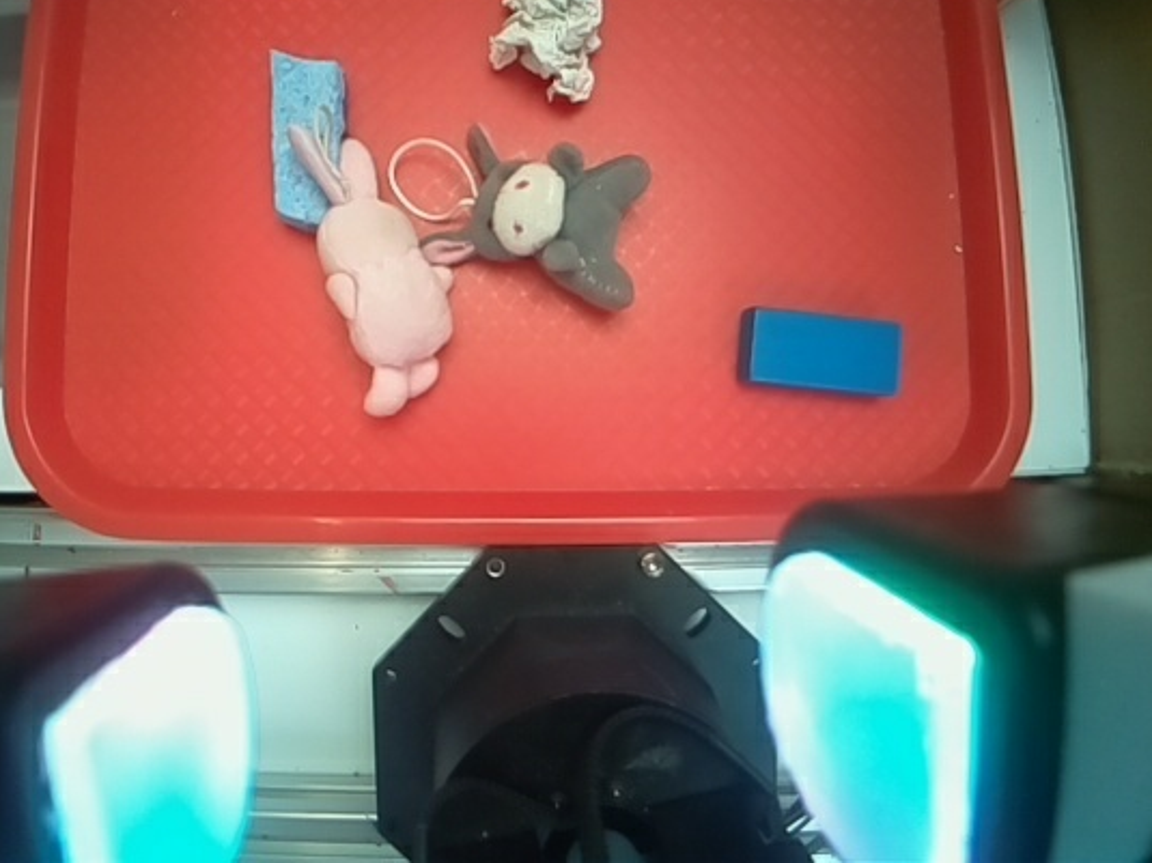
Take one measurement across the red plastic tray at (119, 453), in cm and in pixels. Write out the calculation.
True size ≈ 40.3 cm
Edges: (16, 188), (1013, 188)
Apparent size = 1013 - 16 = 997 px
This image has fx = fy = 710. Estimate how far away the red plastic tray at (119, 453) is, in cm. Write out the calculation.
Depth = focal length · true size / apparent size = 710 · 40.3 / 997 = 28.7 cm
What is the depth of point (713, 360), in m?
0.286
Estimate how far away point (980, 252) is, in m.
0.285
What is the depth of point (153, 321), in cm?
28.2
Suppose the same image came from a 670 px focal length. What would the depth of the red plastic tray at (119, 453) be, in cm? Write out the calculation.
Depth = focal length · true size / apparent size = 670 · 40.3 / 997 = 27.1 cm
